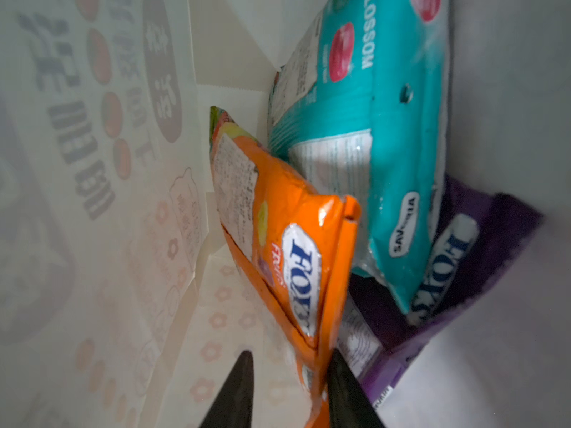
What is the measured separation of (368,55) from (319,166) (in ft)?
0.121

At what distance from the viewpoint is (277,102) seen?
0.429ft

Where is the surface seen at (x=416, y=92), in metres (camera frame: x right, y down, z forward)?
(0.040, -0.035, 0.075)

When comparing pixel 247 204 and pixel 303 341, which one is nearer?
pixel 303 341

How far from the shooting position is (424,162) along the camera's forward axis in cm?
8.0

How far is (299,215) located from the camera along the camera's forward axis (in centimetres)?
7.8

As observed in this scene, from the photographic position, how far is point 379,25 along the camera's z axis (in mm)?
75

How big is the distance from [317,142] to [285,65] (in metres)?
0.060

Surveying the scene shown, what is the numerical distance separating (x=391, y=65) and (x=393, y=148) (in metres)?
0.023

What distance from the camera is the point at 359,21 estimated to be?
3.13 inches

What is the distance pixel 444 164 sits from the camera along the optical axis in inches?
3.34

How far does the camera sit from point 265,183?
9.7 cm

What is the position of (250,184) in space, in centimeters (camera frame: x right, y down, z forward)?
(-1.5, -1.2, 10.6)

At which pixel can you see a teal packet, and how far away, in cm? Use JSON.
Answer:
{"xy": [382, 148], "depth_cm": 7.8}

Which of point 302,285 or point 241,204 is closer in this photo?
point 302,285

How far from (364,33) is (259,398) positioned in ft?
0.634

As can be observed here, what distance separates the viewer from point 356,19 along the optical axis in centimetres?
8.0

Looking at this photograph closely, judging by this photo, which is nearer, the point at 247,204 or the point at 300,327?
the point at 300,327
